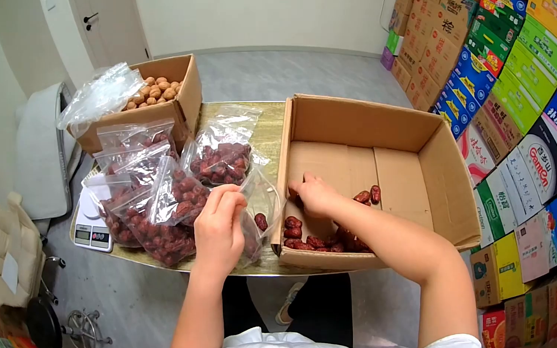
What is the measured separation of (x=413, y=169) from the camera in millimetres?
570

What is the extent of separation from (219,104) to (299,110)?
1.105ft

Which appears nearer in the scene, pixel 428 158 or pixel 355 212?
pixel 355 212

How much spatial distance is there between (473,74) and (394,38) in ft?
4.052

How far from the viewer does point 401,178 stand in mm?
555

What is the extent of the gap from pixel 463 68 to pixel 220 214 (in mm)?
1828

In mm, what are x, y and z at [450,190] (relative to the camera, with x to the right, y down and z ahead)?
(418, 47, 438)

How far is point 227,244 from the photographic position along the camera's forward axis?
0.278 m

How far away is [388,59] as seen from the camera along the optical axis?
215.1cm

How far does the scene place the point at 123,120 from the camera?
436 mm

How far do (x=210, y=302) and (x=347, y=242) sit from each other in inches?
11.53

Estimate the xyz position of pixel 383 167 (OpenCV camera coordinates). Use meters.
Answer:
(0.285, -0.015, 0.574)

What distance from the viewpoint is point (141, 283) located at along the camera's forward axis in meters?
1.073

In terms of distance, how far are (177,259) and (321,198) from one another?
1.052 feet

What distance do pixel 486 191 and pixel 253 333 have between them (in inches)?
58.52

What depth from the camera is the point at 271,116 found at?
69.9 centimetres

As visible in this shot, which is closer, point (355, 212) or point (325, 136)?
point (355, 212)

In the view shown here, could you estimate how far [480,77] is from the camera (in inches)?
38.01

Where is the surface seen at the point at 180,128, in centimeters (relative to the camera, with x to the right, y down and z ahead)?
(-24.3, -11.1, 52.3)

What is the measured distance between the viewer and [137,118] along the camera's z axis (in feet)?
1.455
